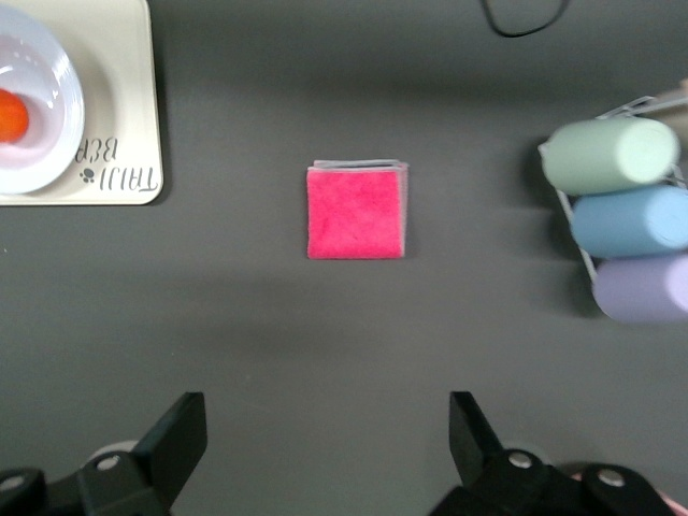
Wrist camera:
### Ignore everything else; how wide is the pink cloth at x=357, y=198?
11.9 cm.

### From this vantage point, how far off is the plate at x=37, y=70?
53.1 cm.

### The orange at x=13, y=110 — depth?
51.5 cm.

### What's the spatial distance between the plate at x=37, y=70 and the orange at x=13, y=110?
6.2 cm.

